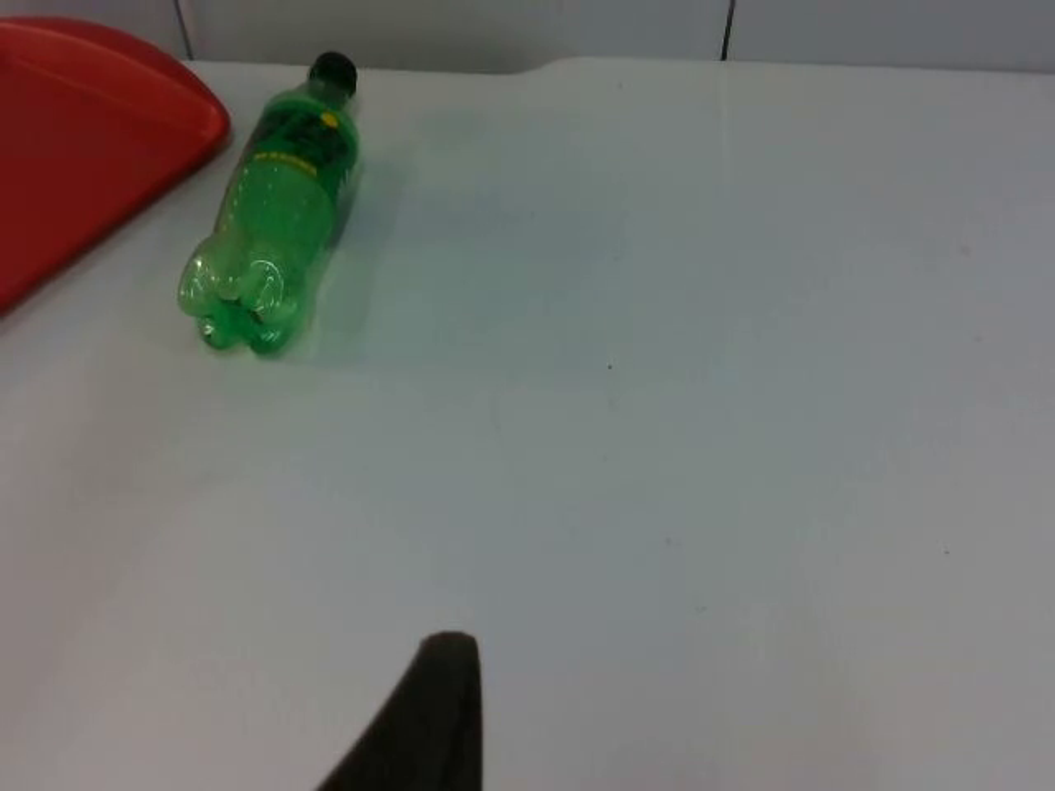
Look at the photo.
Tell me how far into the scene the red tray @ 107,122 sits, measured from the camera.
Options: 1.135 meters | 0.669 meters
0.669 meters
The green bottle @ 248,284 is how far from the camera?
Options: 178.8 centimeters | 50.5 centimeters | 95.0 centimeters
50.5 centimeters
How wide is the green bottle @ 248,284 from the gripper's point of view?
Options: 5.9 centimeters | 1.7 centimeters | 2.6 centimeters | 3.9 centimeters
5.9 centimeters
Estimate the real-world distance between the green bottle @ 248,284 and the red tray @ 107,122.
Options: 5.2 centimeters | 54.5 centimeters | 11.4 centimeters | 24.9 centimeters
24.9 centimeters
